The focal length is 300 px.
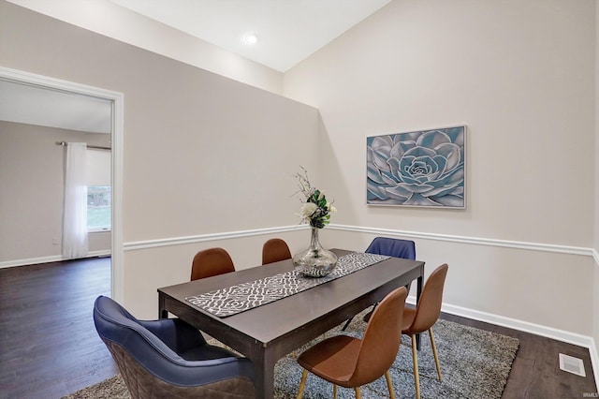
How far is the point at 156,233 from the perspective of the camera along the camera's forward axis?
2.81 m

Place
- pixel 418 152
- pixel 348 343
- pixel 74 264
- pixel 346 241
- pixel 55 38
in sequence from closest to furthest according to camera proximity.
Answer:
pixel 348 343 < pixel 55 38 < pixel 418 152 < pixel 346 241 < pixel 74 264

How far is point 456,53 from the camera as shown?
130 inches

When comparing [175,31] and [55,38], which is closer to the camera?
[55,38]

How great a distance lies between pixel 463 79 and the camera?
3.26m

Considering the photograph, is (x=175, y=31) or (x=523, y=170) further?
(x=175, y=31)

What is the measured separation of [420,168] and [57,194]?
6.34 metres

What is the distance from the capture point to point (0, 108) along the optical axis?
182 inches

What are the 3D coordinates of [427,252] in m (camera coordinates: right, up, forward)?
(1.50, -0.62, 3.57)

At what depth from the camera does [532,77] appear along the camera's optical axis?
2.87m

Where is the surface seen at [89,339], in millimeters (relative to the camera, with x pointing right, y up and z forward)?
(-1911, -1273, 2766)

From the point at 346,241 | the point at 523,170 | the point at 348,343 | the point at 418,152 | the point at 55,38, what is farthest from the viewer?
the point at 346,241

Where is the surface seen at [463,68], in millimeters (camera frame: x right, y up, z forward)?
(1760, 1399, 3258)

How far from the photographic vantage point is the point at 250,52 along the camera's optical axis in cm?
447

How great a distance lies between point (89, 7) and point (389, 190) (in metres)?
3.91

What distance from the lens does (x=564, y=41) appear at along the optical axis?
8.88 ft

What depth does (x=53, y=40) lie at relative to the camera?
88.4 inches

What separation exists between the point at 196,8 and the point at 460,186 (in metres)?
3.58

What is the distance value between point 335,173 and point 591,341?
3.10 metres

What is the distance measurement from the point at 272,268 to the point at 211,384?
121cm

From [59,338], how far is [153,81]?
2.48 meters

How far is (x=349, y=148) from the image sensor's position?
4.21m

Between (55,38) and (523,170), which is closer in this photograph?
(55,38)
